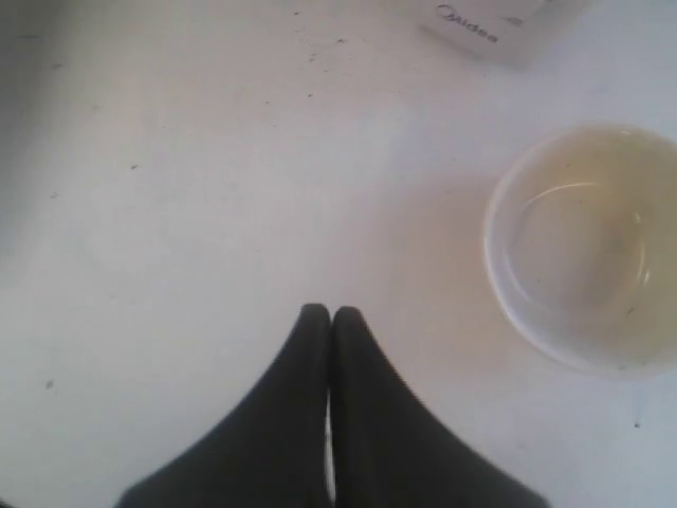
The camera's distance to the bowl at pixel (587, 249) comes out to 30.2 cm.
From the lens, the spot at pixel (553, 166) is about 28.7 cm away.
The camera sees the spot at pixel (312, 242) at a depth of 31.1 cm.
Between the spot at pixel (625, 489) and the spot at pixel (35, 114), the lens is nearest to the spot at pixel (625, 489).
